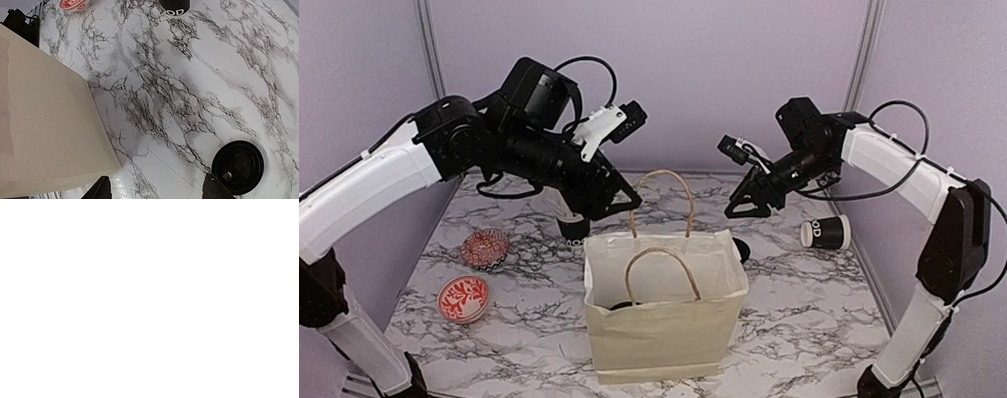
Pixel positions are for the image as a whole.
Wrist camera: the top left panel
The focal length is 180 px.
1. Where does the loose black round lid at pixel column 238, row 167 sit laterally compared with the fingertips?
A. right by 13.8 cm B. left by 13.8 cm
A
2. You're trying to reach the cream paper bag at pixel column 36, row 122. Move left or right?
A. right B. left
B
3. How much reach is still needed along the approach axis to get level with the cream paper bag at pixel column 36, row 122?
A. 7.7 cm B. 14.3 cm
A
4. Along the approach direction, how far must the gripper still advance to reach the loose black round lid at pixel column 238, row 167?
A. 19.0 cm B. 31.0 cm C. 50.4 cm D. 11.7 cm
D
